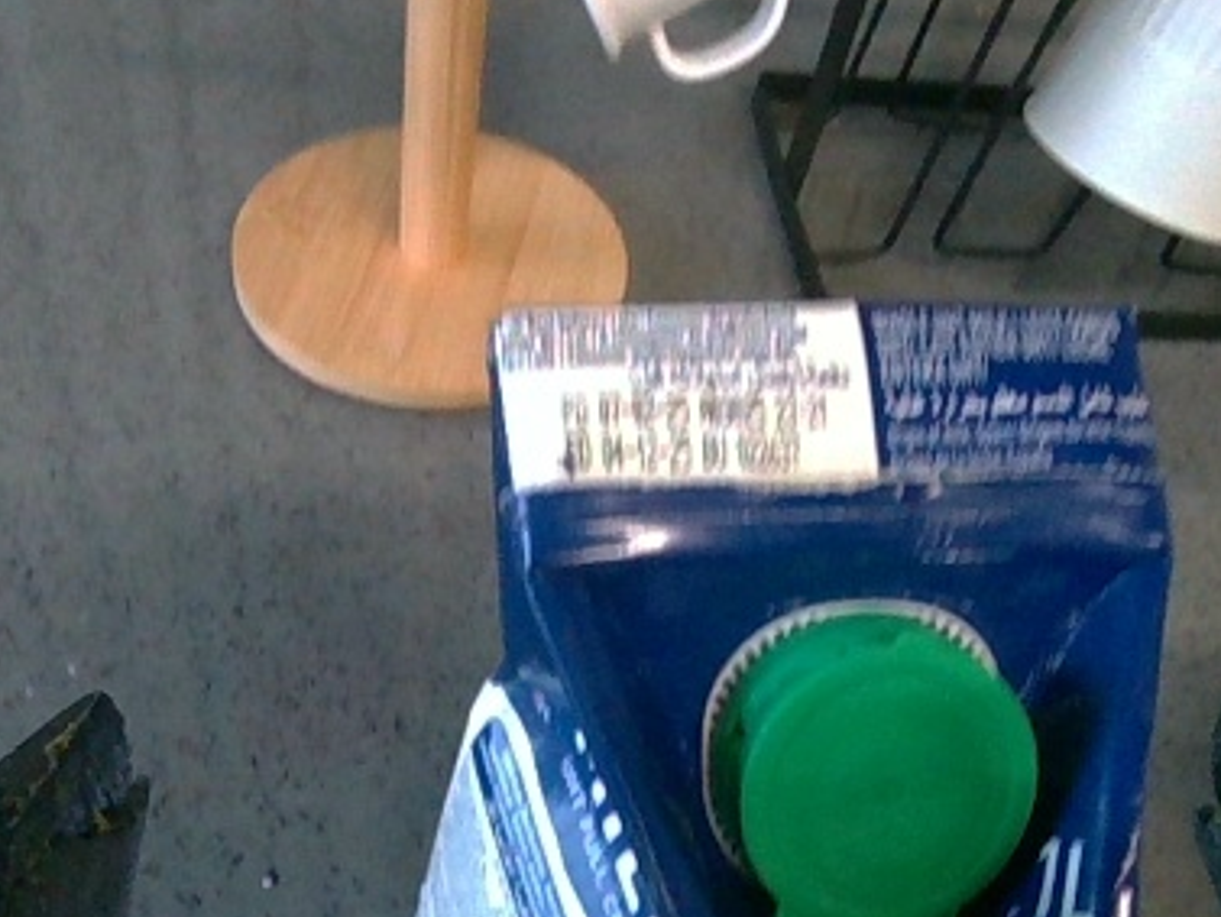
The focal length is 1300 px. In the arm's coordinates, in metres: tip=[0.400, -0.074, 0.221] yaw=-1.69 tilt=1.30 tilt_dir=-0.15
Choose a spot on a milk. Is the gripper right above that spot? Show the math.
Milk: pixel (824, 714)
Spot straight below the gripper: (603, 841)
Error right in the image ≈ 0.019 m
Error up in the image ≈ 0.009 m
Image right, in the arm's axes = (cos(yaw), sin(yaw)) = (cos(-1.69), sin(-1.69)) = (-0.119, -0.993)
Image up, in the arm's axes = (-sin(yaw), cos(yaw)) = (0.993, -0.119)
Move = error right * image right + error up * image up = 0.019 * (-0.119, -0.993) + 0.009 * (0.993, -0.119) = (0.007, -0.020) m
Goal = tip + move = (0.400, -0.074) + (0.007, -0.020) = (0.407, -0.094) m
Distance to move = sqrt(0.007^2 + (-0.020)^2) = 0.021 m
Lined up (within 0.02 m)? 0.021 >= 0.02, so no
